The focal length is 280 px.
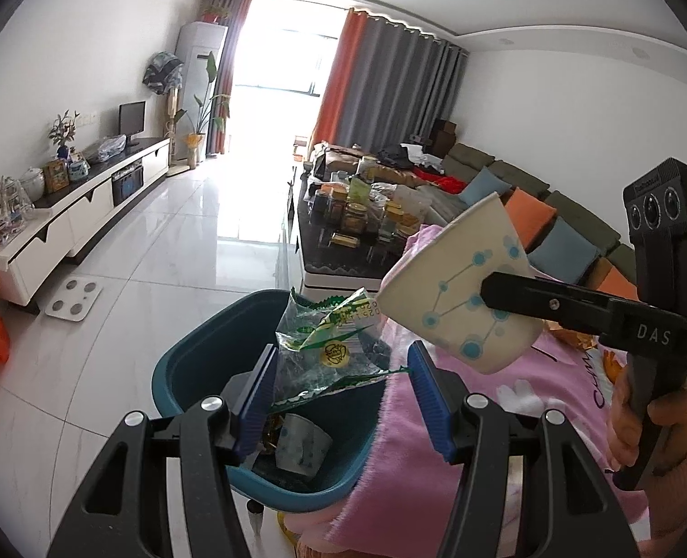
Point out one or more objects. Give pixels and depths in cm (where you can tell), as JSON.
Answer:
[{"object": "bin", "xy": [196, 360], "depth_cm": 22.3}, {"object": "clear wrapper", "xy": [327, 346]}]

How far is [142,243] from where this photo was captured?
4.212ft

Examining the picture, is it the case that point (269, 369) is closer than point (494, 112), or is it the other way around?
point (269, 369)

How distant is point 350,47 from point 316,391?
3.62m

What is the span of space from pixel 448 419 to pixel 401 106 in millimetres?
3726

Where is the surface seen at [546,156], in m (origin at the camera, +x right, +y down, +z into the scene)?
(1.732, -1.043, 1.751)

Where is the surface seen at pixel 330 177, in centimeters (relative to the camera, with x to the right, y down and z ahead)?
(-7.4, -56.3, 149.0)

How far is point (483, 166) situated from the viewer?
2.22m

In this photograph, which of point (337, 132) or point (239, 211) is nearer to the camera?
point (239, 211)

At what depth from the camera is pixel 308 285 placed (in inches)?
33.43

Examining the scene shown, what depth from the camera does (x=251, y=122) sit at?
3.05 m

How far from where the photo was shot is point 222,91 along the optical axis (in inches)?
96.45

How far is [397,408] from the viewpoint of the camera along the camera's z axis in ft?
0.54

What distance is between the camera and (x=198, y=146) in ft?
7.85

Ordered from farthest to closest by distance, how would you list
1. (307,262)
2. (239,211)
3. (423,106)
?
(423,106) → (239,211) → (307,262)

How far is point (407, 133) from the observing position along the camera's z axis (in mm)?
3206

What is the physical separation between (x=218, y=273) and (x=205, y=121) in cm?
224.7

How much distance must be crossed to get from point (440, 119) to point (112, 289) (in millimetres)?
3722
